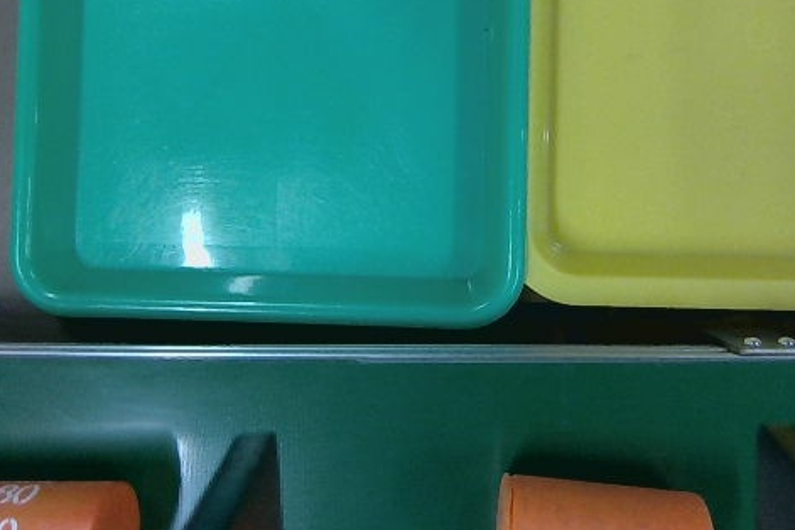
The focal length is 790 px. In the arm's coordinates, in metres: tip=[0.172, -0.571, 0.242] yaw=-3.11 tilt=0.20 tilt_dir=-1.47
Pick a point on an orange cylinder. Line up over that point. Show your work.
Orange cylinder: at (557, 525)
Spot straight below the gripper: (489, 327)
Offset right in the image ≈ 0.024 m
Offset up in the image ≈ -0.070 m
Image right, in the arm's axes = (cos(yaw), sin(yaw)) = (cos(-3.11), sin(-3.11)) = (-1.000, -0.032)
Image up, in the arm's axes = (-sin(yaw), cos(yaw)) = (0.032, -1.000)
Move = offset right * image right + offset up * image up = 0.024 * (-1.000, -0.032) + (-0.070) * (0.032, -1.000) = (-0.026, 0.069) m
New position = tip + move = (0.172, -0.571) + (-0.026, 0.069) = (0.146, -0.502) m
Length of the move = sqrt((-0.026)^2 + 0.069^2) = 0.074 m
Lined up before the move (within 0.02 m)? 0.074 >= 0.02, so no
